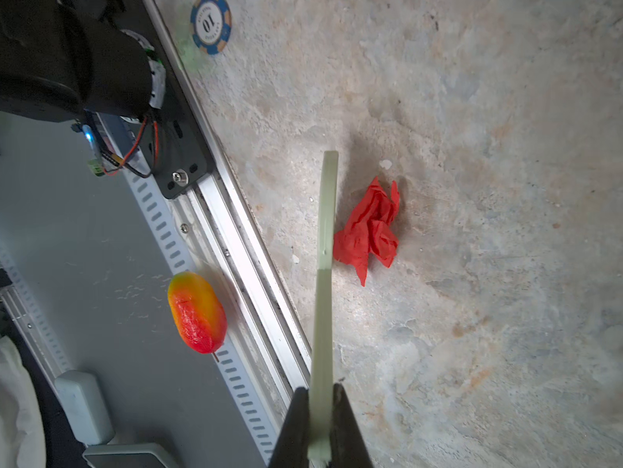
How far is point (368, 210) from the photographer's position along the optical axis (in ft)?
0.650

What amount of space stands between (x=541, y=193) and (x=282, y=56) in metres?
0.208

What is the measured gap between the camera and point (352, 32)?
196mm

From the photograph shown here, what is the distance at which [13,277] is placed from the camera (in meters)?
0.445

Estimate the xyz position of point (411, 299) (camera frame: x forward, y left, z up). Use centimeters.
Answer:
(21.7, -8.3, -5.2)

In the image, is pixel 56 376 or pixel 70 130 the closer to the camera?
pixel 70 130

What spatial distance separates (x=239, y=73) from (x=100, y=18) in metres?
0.139

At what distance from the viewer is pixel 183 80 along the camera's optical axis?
0.252 m

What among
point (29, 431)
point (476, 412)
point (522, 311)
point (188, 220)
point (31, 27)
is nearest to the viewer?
point (31, 27)

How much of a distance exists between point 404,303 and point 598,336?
0.415ft

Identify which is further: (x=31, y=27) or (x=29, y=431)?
(x=29, y=431)

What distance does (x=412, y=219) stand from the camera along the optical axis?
0.205 metres

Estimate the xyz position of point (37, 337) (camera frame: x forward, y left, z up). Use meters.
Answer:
(0.463, 0.497, -0.173)

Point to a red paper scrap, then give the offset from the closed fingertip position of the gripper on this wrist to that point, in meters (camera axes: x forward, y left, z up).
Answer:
(371, 231), offset (0.110, -0.046, 0.058)

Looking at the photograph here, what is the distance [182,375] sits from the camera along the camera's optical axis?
336 mm

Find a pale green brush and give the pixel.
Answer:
(326, 227)

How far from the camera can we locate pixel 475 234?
0.627 feet

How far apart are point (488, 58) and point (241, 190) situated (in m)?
0.207

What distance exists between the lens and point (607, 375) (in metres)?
0.177
